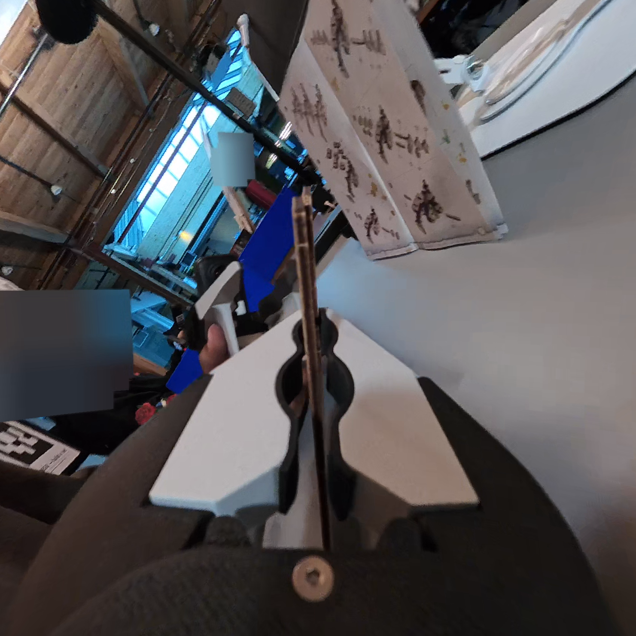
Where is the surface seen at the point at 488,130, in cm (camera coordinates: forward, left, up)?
(28.6, -13.5, 14.8)

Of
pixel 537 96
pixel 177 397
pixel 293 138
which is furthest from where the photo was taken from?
pixel 293 138

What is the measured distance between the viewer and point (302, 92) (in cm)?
27.4

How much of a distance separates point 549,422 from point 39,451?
118.1cm

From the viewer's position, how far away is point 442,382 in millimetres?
170

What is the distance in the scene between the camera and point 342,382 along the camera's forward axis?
98mm

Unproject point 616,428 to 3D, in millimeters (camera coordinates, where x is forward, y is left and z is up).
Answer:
(99, -86, -32)

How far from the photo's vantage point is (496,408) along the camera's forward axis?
136 mm

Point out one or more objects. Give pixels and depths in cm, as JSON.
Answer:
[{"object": "black-and-white marker card", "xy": [10, 440], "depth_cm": 86.4}, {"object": "sheet", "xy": [304, 257], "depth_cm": 9.4}]

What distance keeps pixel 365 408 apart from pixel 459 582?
4.0cm

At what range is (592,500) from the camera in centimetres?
9.3

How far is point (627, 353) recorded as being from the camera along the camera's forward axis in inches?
4.25

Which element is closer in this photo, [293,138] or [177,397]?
[177,397]

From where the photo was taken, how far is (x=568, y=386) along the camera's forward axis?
118mm

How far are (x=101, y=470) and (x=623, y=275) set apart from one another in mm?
168

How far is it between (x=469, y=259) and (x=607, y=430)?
0.13 metres

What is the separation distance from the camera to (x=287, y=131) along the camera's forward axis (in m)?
5.14

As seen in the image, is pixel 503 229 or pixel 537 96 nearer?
pixel 503 229
